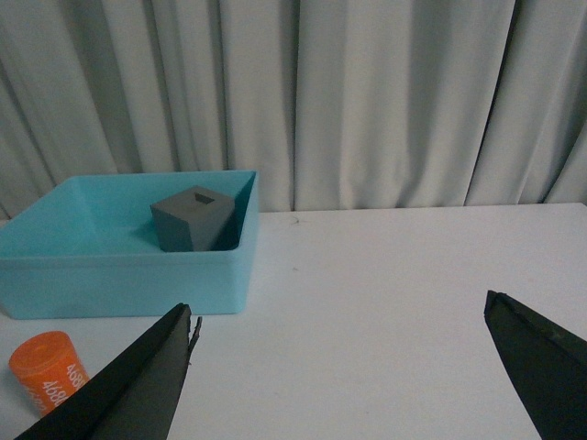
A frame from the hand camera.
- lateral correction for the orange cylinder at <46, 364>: Left.
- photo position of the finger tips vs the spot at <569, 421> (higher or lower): Higher.
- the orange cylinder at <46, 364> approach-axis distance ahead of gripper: 5.1in.
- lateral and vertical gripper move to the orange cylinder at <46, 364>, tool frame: Left by 8.6in / down by 7.4in.
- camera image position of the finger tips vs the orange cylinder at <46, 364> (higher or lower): Higher.
